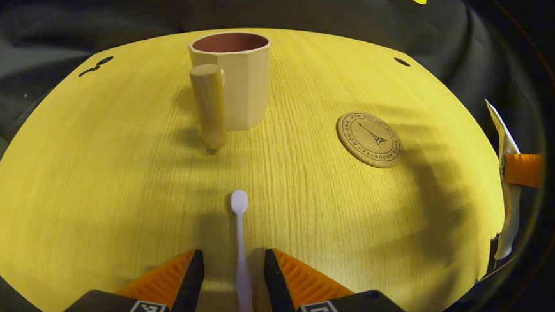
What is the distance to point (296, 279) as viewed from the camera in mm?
99

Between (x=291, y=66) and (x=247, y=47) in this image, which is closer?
(x=247, y=47)

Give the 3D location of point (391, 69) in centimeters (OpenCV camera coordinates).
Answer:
(29.9, -24.3, 41.0)

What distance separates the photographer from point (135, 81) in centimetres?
26.8

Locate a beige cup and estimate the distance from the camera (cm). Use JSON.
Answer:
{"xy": [237, 82], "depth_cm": 16.7}

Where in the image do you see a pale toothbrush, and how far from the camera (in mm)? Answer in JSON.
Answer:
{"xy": [241, 264], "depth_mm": 133}

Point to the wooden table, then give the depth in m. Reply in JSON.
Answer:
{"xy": [82, 187], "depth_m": 0.143}

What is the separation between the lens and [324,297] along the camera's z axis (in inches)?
3.16

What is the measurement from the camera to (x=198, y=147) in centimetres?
19.8

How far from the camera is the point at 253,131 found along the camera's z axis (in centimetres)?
22.2

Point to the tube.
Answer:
(506,200)

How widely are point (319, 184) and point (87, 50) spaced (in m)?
0.779

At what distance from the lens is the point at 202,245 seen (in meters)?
0.139

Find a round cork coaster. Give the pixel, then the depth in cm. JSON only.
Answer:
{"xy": [369, 138], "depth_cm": 23.4}

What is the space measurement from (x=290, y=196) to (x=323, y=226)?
1.68 inches

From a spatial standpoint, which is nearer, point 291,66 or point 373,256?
point 373,256

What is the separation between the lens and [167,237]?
0.136m

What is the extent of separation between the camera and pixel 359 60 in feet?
1.320

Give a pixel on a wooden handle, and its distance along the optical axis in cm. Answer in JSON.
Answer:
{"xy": [209, 104], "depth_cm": 13.9}

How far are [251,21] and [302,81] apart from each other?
34.8 cm

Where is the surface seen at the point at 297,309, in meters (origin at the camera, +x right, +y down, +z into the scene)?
(0.014, 0.077, 0.067)

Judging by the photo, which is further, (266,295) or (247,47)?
(247,47)

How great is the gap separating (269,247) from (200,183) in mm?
88
